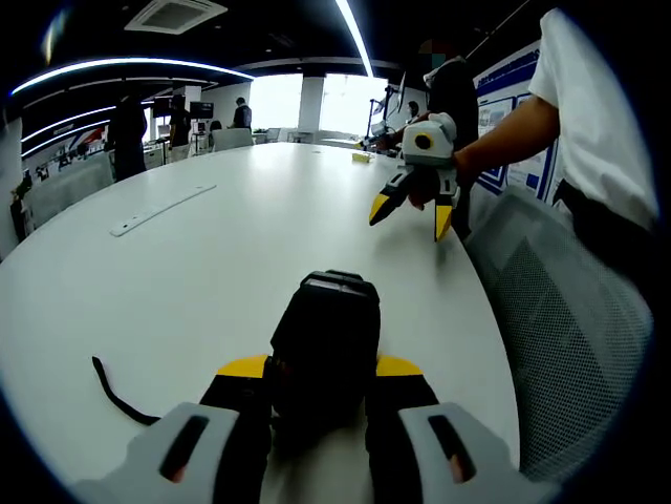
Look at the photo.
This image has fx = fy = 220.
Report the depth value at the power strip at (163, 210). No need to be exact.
approximately 1 foot
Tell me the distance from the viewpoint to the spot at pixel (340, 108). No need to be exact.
approximately 16 feet
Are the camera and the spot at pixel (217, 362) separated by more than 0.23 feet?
yep
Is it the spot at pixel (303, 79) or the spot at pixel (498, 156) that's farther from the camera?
the spot at pixel (303, 79)
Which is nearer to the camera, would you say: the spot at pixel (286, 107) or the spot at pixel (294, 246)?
the spot at pixel (294, 246)
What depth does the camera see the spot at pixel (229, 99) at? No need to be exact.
approximately 16 feet
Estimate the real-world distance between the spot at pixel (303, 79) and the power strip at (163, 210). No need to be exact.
approximately 21 feet
